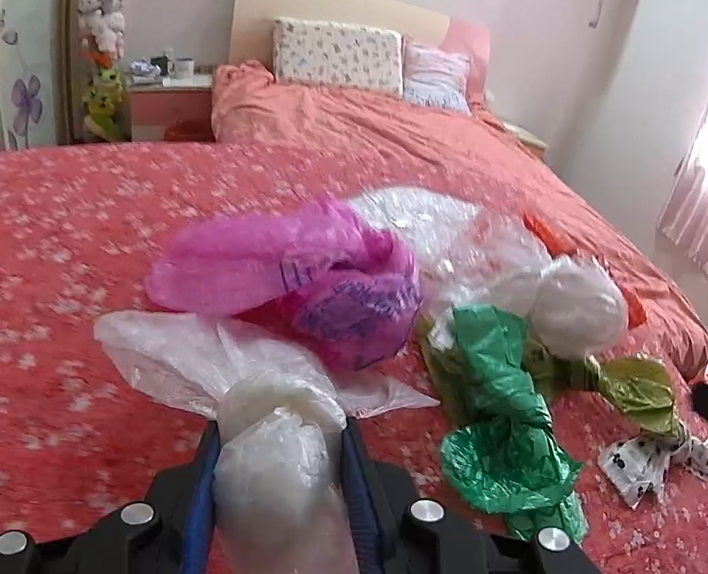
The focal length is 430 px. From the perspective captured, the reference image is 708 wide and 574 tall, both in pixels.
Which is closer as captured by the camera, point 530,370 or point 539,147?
point 530,370

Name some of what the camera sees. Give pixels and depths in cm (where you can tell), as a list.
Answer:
- olive bag [632, 387]: 24.3 cm
- knotted clear plastic bag [286, 498]
- pink bag [286, 276]: 20.1 cm
- nightstand [168, 96]: 172.5 cm
- green bag [501, 422]: 19.7 cm
- white bag [573, 307]: 22.7 cm

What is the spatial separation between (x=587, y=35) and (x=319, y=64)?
2144 millimetres

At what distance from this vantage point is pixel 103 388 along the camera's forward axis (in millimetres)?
168

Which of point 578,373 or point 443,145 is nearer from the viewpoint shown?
point 578,373

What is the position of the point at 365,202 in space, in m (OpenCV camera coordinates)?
(0.009, -0.062, 0.311)

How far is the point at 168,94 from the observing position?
1722mm

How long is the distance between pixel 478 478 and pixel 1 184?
437 mm

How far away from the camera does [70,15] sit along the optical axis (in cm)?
149.8

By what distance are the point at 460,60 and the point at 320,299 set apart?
254.9 centimetres

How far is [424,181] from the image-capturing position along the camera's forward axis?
0.47 m

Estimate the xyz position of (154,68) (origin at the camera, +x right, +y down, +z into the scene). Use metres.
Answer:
(-0.913, -1.098, 1.729)

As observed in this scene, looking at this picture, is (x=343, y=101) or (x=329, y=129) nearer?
(x=329, y=129)

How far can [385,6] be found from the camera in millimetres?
2009

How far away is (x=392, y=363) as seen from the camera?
231 mm

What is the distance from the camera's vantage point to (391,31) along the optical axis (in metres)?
2.02

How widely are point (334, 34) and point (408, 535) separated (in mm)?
2278

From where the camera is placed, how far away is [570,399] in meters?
0.25
